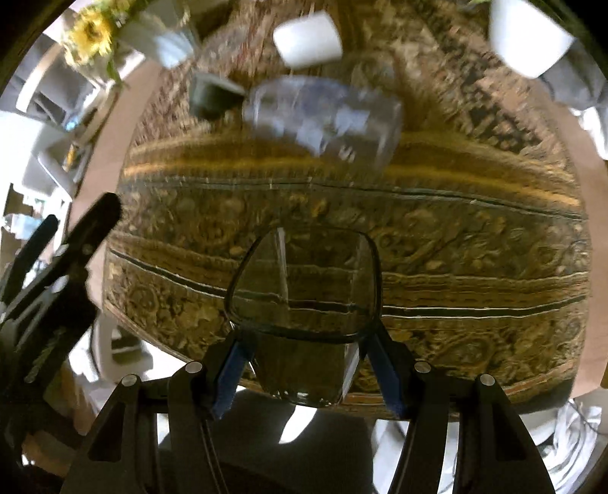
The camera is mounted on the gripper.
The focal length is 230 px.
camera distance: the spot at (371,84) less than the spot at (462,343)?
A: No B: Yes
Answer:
A: No
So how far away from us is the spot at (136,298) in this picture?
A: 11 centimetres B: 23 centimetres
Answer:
B: 23 centimetres
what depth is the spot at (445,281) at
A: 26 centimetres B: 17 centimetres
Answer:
B: 17 centimetres
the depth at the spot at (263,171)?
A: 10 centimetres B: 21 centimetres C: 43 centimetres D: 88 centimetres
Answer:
B: 21 centimetres
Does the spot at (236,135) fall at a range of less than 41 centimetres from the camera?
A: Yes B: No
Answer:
A: Yes
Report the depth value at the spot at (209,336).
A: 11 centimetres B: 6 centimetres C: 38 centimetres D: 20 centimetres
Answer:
D: 20 centimetres
